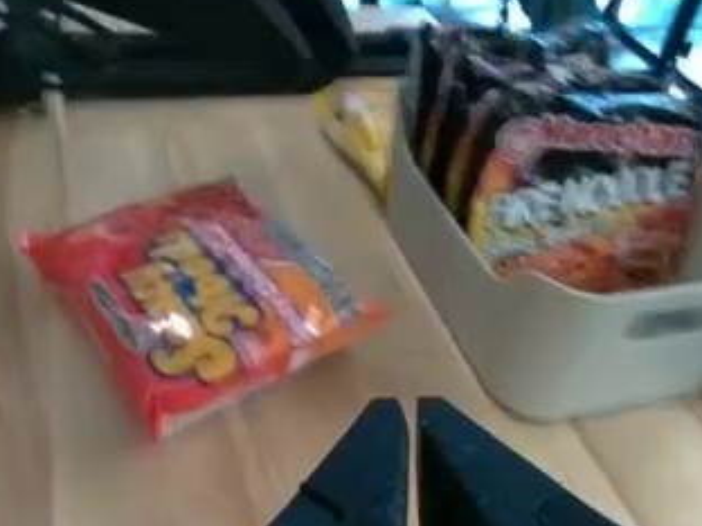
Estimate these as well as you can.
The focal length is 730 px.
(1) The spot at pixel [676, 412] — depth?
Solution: About 346mm
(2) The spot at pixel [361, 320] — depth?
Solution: About 325mm
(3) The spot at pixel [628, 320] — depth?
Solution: About 287mm
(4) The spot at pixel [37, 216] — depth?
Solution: About 402mm
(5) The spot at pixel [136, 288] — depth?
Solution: About 312mm
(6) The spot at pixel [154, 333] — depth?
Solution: About 296mm
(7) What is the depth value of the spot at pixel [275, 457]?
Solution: About 297mm
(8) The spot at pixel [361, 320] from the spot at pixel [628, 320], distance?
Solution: About 111mm
